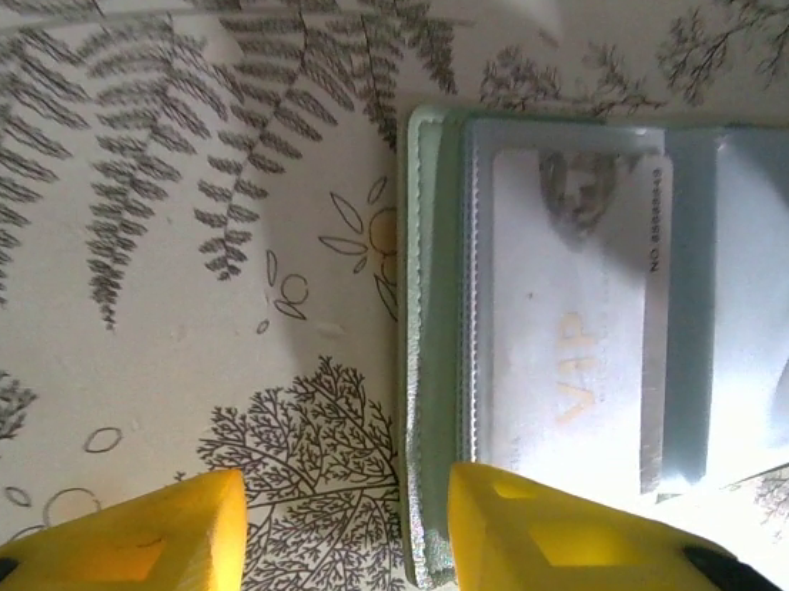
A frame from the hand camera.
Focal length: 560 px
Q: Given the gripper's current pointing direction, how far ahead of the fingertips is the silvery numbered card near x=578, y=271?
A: About 4.5 centimeters.
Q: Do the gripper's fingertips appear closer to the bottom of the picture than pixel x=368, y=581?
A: No.
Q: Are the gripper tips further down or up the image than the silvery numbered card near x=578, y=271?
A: Down.
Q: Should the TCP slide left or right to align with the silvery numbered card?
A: Right.
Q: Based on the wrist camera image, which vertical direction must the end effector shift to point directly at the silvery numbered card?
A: Up.
